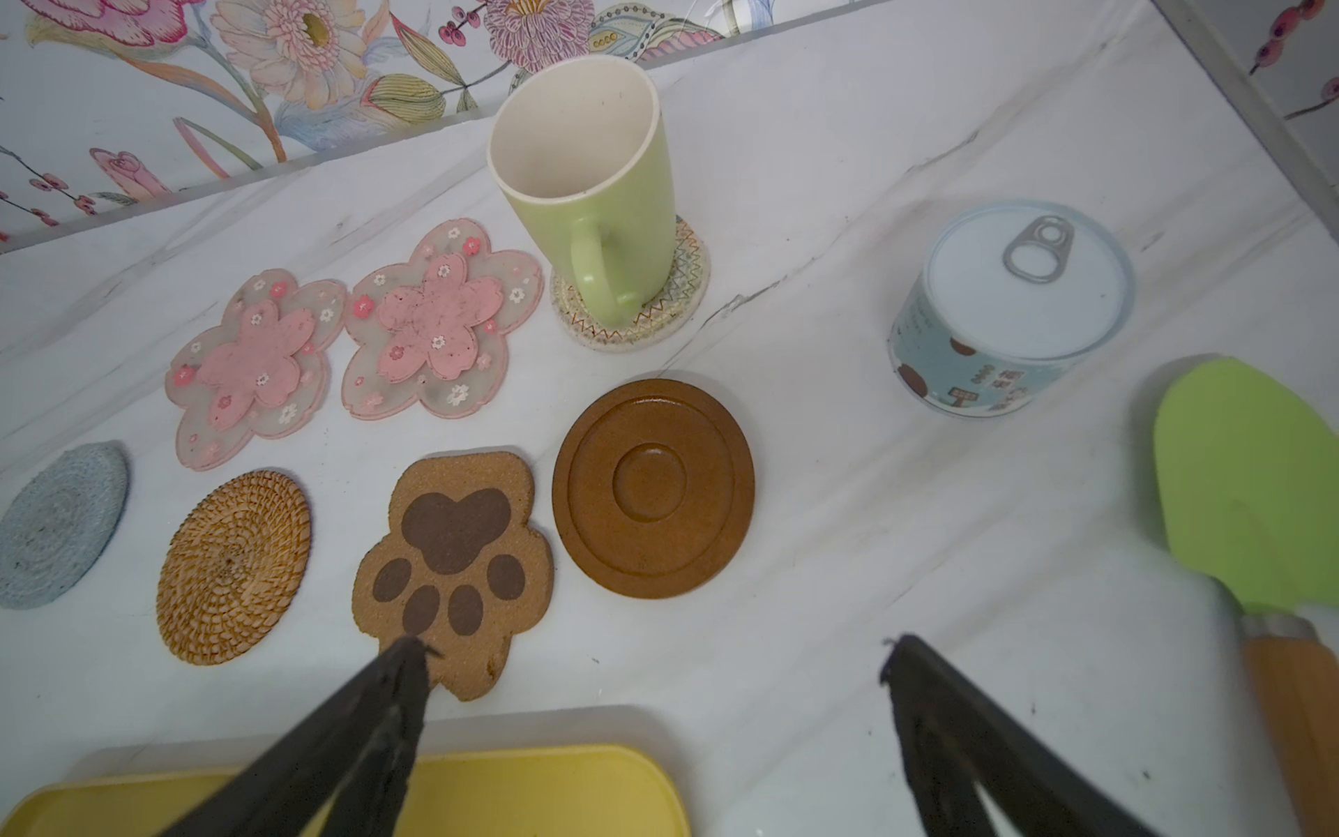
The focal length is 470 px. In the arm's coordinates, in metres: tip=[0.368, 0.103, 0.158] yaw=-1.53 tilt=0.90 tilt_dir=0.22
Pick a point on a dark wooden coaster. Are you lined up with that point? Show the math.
Dark wooden coaster: pixel (653, 472)
Spot straight below the gripper: (712, 635)
Gap right in the image ≈ -0.027 m
Gap up in the image ≈ 0.074 m
Image right, in the arm's axes = (cos(yaw), sin(yaw)) = (cos(-1.53), sin(-1.53)) = (0.041, -0.999)
Image up, in the arm's axes = (-sin(yaw), cos(yaw)) = (0.999, 0.041)
Move = gap right × image right + gap up × image up = -0.027 × (0.041, -0.999) + 0.074 × (0.999, 0.041) = (0.073, 0.030) m
Target = tip + move = (0.368, 0.103) + (0.073, 0.030) = (0.441, 0.133) m
Distance to move = √(0.073² + 0.030²) = 0.079 m
Lined up (within 0.02 m)? 0.079 ≥ 0.02, so no
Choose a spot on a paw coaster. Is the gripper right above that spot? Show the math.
Paw coaster: pixel (453, 582)
Spot straight below the gripper: (712, 635)
Gap right in the image ≈ -0.139 m
Gap up in the image ≈ 0.025 m
Image right, in the arm's axes = (cos(yaw), sin(yaw)) = (cos(-1.53), sin(-1.53)) = (0.041, -0.999)
Image up, in the arm's axes = (-sin(yaw), cos(yaw)) = (0.999, 0.041)
Move = gap right × image right + gap up × image up = -0.139 × (0.041, -0.999) + 0.025 × (0.999, 0.041) = (0.019, 0.140) m
Target = tip + move = (0.368, 0.103) + (0.019, 0.140) = (0.387, 0.243) m
Distance to move = √(0.019² + 0.140²) = 0.141 m
Lined up (within 0.02 m)? 0.141 ≥ 0.02, so no
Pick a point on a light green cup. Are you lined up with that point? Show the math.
Light green cup: pixel (579, 152)
Spot straight below the gripper: (712, 635)
Gap right in the image ≈ -0.050 m
Gap up in the image ≈ 0.218 m
Image right, in the arm's axes = (cos(yaw), sin(yaw)) = (cos(-1.53), sin(-1.53)) = (0.041, -0.999)
Image up, in the arm's axes = (-sin(yaw), cos(yaw)) = (0.999, 0.041)
Move = gap right × image right + gap up × image up = -0.050 × (0.041, -0.999) + 0.218 × (0.999, 0.041) = (0.216, 0.059) m
Target = tip + move = (0.368, 0.103) + (0.216, 0.059) = (0.584, 0.162) m
Distance to move = √(0.216² + 0.059²) = 0.224 m
Lined up (within 0.02 m)? 0.224 ≥ 0.02, so no
